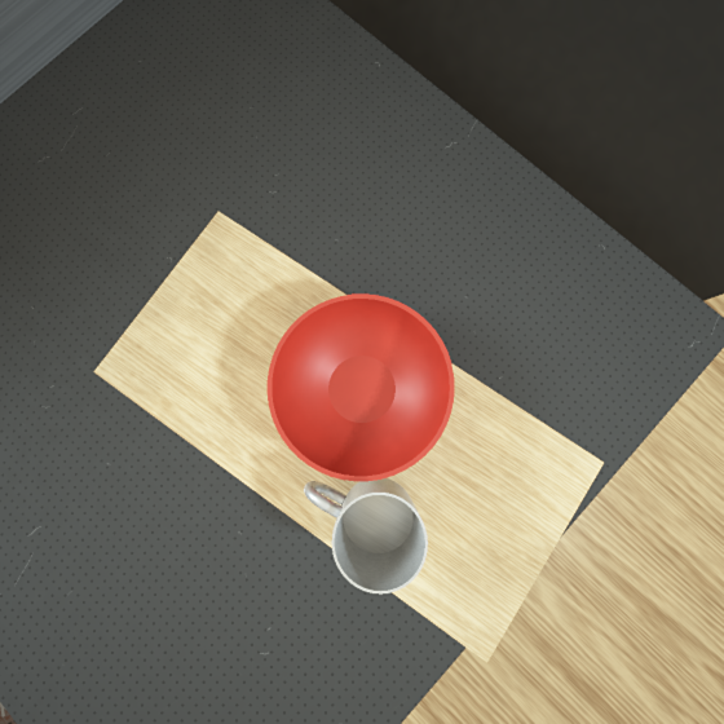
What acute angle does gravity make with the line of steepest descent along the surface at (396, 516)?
Around 90°.

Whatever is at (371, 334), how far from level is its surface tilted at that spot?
Around 39°.

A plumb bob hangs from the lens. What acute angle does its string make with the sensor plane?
Around 82°.

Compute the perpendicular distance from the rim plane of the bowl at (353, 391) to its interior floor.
Around 5.7 centimeters.

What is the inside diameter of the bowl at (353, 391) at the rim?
Around 15.8 centimeters.

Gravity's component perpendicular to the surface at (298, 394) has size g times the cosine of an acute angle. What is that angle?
Around 45°.

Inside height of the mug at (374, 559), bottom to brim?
Around 7.5 centimeters.

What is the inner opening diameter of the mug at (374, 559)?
Around 7.1 centimeters.

